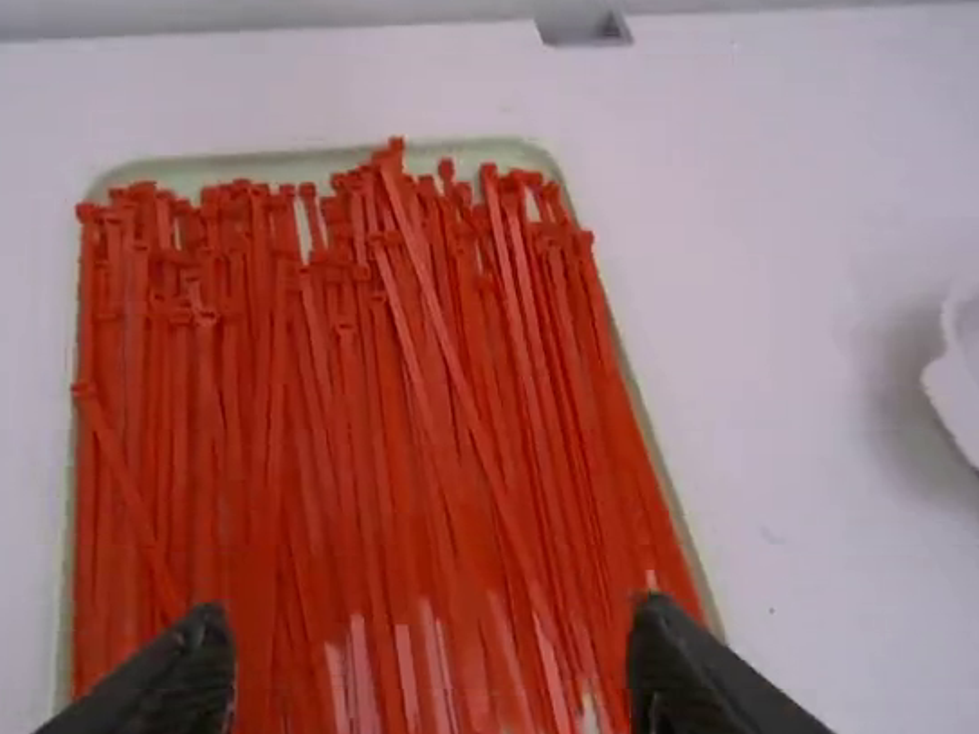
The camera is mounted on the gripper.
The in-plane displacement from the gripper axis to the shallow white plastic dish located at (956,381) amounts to 24.5 centimetres to the right and 7.2 centimetres down.
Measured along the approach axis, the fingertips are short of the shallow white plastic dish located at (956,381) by 22.1 centimetres.
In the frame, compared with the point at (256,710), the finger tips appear higher.
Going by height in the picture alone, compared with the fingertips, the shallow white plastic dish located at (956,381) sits higher.
